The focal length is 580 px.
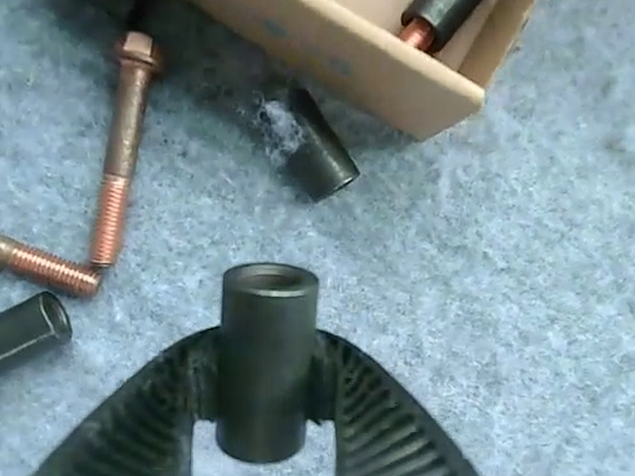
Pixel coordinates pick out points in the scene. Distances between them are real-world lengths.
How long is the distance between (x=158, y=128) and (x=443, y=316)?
0.117 metres

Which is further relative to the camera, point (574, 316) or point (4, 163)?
point (574, 316)

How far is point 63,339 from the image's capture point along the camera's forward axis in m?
0.182

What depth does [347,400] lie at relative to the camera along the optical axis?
0.103m

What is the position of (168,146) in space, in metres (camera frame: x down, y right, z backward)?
(-0.031, -0.050, -0.194)

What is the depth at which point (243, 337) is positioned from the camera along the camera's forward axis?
0.105m

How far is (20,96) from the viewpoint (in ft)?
0.620

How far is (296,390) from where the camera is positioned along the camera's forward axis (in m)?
0.110

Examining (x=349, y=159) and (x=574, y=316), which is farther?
(x=574, y=316)

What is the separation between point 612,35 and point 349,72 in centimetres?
10.6

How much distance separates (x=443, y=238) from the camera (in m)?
0.205

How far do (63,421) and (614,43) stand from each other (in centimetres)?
23.2

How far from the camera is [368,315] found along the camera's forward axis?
0.659 ft

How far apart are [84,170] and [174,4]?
6.4 centimetres

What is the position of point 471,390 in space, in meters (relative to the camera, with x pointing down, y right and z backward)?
(0.053, 0.053, -0.205)

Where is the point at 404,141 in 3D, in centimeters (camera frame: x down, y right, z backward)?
(-3.4, 3.0, -20.4)

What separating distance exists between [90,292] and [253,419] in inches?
3.92

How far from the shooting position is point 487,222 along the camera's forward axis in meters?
0.207

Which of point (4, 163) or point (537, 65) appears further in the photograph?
point (537, 65)

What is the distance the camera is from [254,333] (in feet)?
0.342

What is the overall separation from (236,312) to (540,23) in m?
0.167
